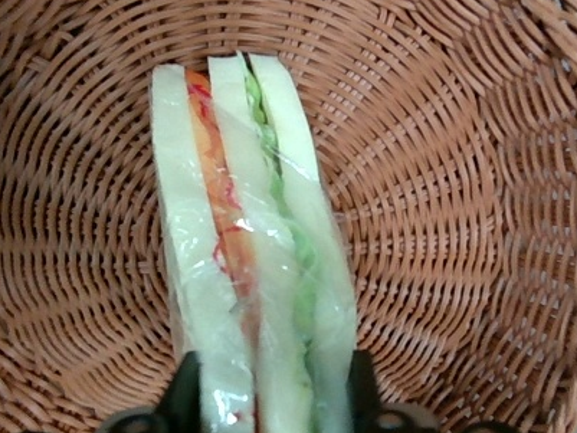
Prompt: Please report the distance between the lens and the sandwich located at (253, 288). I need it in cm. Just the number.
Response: 15.1

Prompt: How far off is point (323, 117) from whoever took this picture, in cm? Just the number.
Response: 22.0

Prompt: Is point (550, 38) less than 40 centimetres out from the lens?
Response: Yes.

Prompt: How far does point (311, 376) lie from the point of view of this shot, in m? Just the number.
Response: 0.148

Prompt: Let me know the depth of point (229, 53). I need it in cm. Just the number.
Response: 21.5

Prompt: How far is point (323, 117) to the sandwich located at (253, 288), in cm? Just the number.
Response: 9.3

